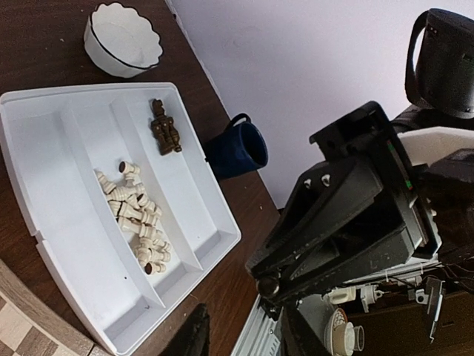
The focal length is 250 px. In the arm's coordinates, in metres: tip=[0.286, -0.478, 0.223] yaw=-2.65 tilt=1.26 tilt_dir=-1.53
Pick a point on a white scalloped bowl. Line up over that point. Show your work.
White scalloped bowl: at (121, 40)
Where the gripper would land: (82, 305)
Offset right in the image ≈ -0.102 m (as if seen from straight overhead; perspective puts the point's pixel right of the landing spot)
Offset up in the image ≈ 0.371 m
Image right, in the arm's axes = (cos(yaw), sin(yaw)) = (cos(-2.65), sin(-2.65)) = (-0.882, -0.472)
Image up, in the arm's axes = (-sin(yaw), cos(yaw)) = (0.472, -0.882)
Move = offset right · image right + offset up · image up = -0.102 · (-0.882, -0.472) + 0.371 · (0.472, -0.882) = (0.265, -0.279) m
Goal = tip + move = (0.286, -0.478) + (0.265, -0.279) = (0.551, -0.757) m
Length of the move = √(0.265² + (-0.279)²) = 0.385 m
Lined up before the move (within 0.02 m)? 0.385 ≥ 0.02, so no
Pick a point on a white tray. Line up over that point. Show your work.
White tray: at (64, 133)
Where the gripper would land: (82, 305)
Offset right in the image ≈ -0.087 m
Offset up in the image ≈ 0.169 m
Image right, in the arm's axes = (cos(yaw), sin(yaw)) = (cos(-2.65), sin(-2.65)) = (-0.882, -0.472)
Image up, in the arm's axes = (-sin(yaw), cos(yaw)) = (0.472, -0.882)
Move = offset right · image right + offset up · image up = -0.087 · (-0.882, -0.472) + 0.169 · (0.472, -0.882) = (0.157, -0.108) m
Goal = tip + move = (0.286, -0.478) + (0.157, -0.108) = (0.443, -0.586) m
Length of the move = √(0.157² + (-0.108)²) = 0.191 m
Lined up before the move (within 0.02 m)? 0.191 ≥ 0.02, so no
